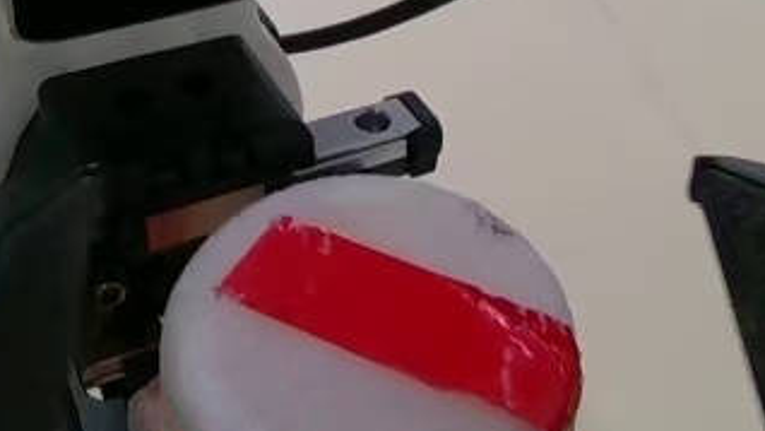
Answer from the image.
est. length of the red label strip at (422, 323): 0.04 metres
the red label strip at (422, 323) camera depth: 0.09 metres
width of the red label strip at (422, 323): 0.01 metres
